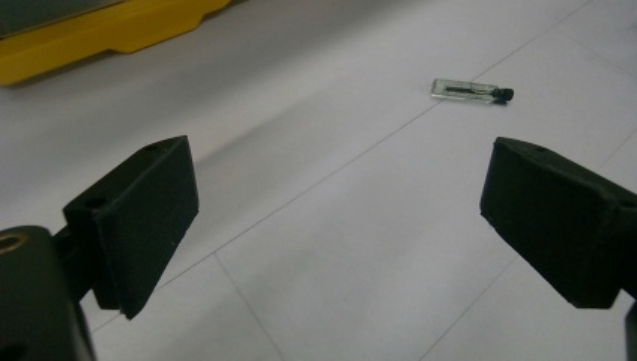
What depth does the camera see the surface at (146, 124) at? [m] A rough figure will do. Maybe 0.19 m.
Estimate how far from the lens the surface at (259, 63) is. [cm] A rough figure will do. The depth is 22 cm.
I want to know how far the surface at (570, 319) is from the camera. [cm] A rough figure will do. 15 cm, roughly.
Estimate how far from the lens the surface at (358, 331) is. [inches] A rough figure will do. The camera is 6 in from the surface at (358, 331).
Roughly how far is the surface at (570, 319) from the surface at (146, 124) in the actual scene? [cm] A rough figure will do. I'd say 24 cm.
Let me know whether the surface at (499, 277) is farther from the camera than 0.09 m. Yes
